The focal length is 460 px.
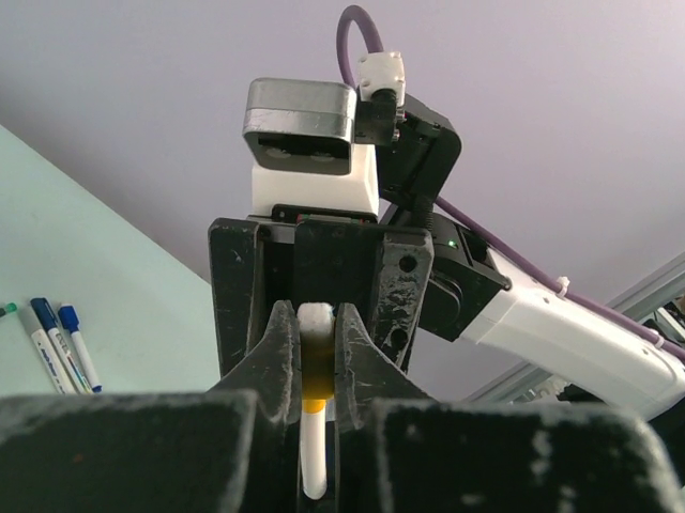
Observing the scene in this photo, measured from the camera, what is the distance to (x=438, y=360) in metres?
0.78

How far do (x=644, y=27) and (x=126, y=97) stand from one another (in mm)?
664

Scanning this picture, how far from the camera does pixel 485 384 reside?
784mm

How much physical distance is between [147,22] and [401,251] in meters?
0.57

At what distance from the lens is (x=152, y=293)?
23.83 inches

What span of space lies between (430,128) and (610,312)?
0.730 ft

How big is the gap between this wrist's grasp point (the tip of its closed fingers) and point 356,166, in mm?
76

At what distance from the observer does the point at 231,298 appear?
19.8 cm

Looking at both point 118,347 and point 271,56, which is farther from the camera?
point 271,56

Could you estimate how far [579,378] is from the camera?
1.119 ft

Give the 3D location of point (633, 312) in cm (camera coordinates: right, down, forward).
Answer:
(41.8, 8.1, 67.1)

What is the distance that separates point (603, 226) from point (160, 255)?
0.63 meters

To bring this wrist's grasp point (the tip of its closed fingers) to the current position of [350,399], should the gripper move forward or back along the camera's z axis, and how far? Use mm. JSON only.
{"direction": "back", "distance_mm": 74}

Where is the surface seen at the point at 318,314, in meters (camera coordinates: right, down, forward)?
(-0.007, 0.016, 0.126)

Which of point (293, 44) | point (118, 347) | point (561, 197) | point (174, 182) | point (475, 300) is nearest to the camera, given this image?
point (475, 300)

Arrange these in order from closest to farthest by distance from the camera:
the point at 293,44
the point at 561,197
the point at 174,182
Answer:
the point at 293,44 < the point at 561,197 < the point at 174,182

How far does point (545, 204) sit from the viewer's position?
2.115ft

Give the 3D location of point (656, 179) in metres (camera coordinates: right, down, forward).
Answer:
(0.413, -0.102, 0.613)

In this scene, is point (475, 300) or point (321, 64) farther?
point (321, 64)

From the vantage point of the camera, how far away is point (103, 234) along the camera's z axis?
0.62m

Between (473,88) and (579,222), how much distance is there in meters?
0.24

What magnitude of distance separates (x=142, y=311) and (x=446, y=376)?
0.50 m

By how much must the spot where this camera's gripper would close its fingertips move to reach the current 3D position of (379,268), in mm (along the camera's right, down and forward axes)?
(23, -13, 48)

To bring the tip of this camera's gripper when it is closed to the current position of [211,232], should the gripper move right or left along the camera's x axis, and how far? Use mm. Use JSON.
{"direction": "left", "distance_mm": 49}

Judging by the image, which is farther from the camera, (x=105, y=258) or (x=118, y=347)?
(x=105, y=258)

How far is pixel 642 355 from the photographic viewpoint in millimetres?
335

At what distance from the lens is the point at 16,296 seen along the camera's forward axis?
18.56 inches
